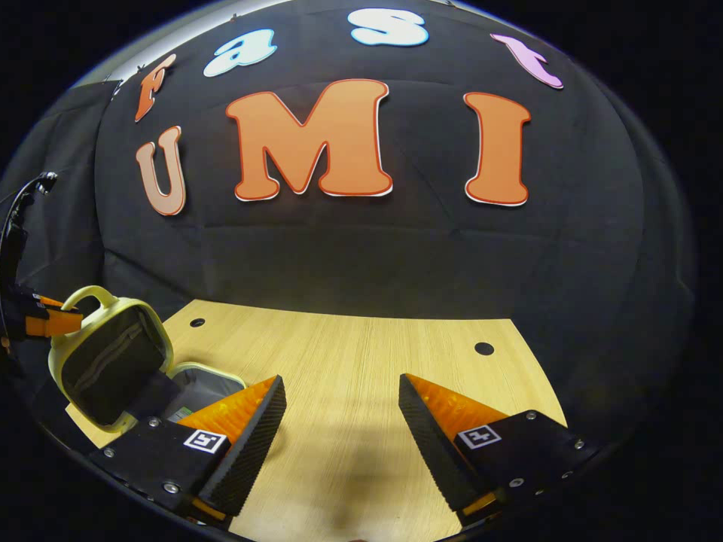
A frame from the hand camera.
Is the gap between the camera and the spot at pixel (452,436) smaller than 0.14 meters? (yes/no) Yes
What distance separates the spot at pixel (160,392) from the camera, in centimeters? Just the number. 29.2
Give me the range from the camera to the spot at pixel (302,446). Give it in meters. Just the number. 0.295
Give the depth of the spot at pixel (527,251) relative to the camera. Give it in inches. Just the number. 20.4
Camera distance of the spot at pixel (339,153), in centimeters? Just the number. 43.8
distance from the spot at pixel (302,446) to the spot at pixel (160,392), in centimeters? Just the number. 30.9
